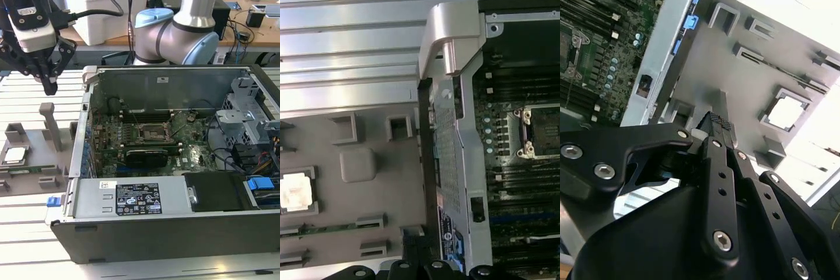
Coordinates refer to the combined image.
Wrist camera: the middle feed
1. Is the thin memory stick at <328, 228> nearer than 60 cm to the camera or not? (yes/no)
yes
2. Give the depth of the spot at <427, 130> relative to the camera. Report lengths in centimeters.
Roughly 36.2 cm from the viewpoint.
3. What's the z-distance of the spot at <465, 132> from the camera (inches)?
The spot at <465, 132> sits about 8.9 in away.
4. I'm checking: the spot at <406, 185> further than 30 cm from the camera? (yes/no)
yes
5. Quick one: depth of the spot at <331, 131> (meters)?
0.360 m or so.
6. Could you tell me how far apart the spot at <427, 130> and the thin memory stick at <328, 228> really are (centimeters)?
Estimated: 18.9 cm.
